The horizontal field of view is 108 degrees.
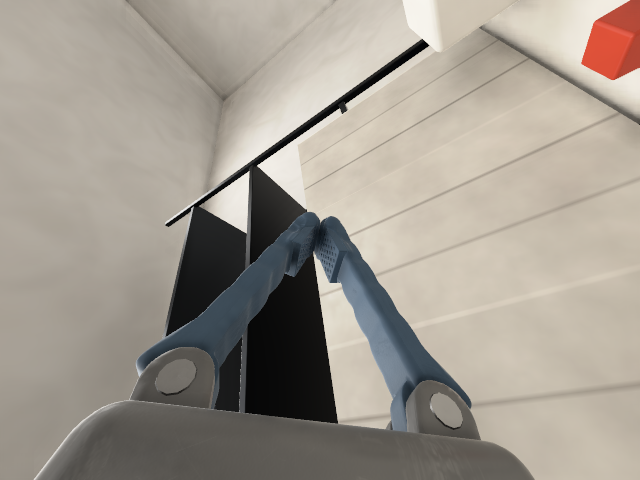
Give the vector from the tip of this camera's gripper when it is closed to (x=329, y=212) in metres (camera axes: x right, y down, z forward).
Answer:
(0.028, -0.071, 0.475)

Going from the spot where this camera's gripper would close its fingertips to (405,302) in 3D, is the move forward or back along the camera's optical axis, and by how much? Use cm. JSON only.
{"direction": "forward", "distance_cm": 26.9}

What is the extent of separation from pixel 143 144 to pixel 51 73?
691 mm

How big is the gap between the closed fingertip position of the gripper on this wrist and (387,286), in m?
0.346

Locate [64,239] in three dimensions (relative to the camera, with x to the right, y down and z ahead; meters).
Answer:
(-1.620, -0.003, 1.483)

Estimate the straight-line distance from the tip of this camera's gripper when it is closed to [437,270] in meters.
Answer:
0.350

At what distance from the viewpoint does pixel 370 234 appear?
0.551 meters

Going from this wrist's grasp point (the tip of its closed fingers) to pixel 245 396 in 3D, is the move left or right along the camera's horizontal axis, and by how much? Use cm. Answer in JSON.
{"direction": "left", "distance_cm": 21.5}

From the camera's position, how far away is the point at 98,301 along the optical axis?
150.3 centimetres

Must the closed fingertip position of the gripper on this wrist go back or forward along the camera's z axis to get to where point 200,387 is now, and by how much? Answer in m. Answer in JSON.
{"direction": "back", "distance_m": 0.116}

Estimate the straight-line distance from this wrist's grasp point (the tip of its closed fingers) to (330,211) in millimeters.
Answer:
482

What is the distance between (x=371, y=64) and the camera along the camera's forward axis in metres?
2.027

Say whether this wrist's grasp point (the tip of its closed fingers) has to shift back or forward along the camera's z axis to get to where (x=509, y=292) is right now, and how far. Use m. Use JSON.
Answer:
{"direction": "forward", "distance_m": 0.193}

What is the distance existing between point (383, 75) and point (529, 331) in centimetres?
106.3

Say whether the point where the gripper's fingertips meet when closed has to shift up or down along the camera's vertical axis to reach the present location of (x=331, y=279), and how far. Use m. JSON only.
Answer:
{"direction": "down", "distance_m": 0.030}

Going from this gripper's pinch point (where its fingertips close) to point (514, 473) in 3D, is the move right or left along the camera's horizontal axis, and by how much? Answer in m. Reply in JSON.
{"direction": "right", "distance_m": 0.044}

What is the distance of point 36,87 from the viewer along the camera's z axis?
169.0 centimetres

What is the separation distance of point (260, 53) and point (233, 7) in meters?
0.560

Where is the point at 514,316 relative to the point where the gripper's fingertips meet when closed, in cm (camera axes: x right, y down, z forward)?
(29.7, 12.1, 17.8)

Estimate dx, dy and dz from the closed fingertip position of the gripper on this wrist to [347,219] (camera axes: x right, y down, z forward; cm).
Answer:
(7.3, -4.8, 43.1)
